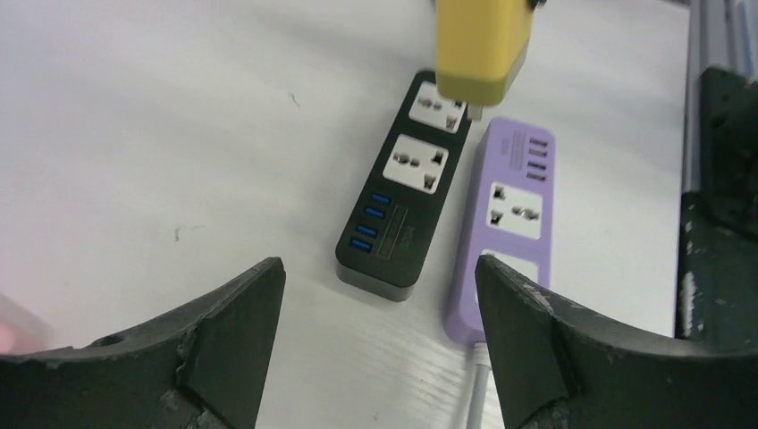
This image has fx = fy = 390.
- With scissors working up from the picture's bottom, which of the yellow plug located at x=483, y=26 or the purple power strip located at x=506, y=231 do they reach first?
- The purple power strip
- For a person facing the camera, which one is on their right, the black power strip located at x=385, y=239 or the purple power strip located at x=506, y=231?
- The black power strip
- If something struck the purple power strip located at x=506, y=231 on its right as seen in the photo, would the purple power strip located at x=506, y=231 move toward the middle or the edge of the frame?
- The middle
